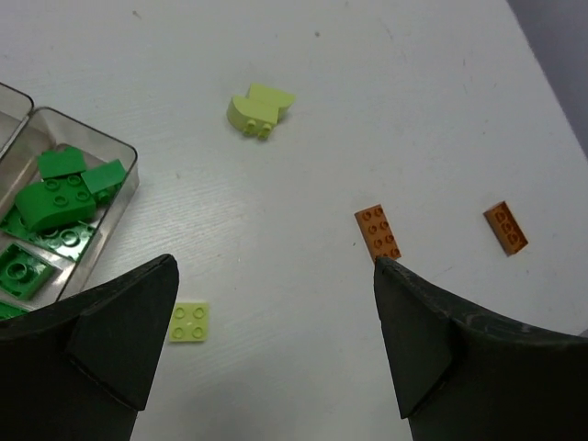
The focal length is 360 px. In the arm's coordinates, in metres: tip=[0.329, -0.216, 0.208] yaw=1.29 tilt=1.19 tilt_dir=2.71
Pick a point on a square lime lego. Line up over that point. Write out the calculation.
Square lime lego: at (188, 325)
Where the gripper would land: (205, 298)
Gap right in the picture ≈ -0.015 m
Gap up in the picture ≈ -0.023 m
Picture right, in the arm's axes = (cos(yaw), sin(yaw)) = (cos(1.29), sin(1.29)) = (0.277, 0.961)
Picture up, in the arm's axes = (-sin(yaw), cos(yaw)) = (-0.961, 0.277)
Move = gap right * picture right + gap up * picture up = -0.015 * (0.277, 0.961) + (-0.023) * (-0.961, 0.277) = (0.018, -0.021) m
Target = tip + move = (0.329, -0.216) + (0.018, -0.021) = (0.347, -0.237) m
Length of the move = sqrt(0.018^2 + (-0.021)^2) = 0.028 m
Lined up already (within 0.02 m)? 0.028 >= 0.02, so no
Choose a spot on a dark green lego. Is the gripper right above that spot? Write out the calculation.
Dark green lego: at (56, 164)
Where the gripper would land: (205, 298)
Gap right in the picture ≈ -0.128 m
Gap up in the picture ≈ 0.096 m
Picture right, in the arm's axes = (cos(yaw), sin(yaw)) = (cos(1.29), sin(1.29)) = (0.277, 0.961)
Picture up, in the arm's axes = (-sin(yaw), cos(yaw)) = (-0.961, 0.277)
Move = gap right * picture right + gap up * picture up = -0.128 * (0.277, 0.961) + 0.096 * (-0.961, 0.277) = (-0.128, -0.096) m
Target = tip + move = (0.329, -0.216) + (-0.128, -0.096) = (0.201, -0.312) m
Length of the move = sqrt((-0.128)^2 + (-0.096)^2) = 0.160 m
Lined up (within 0.02 m)? 0.160 >= 0.02, so no
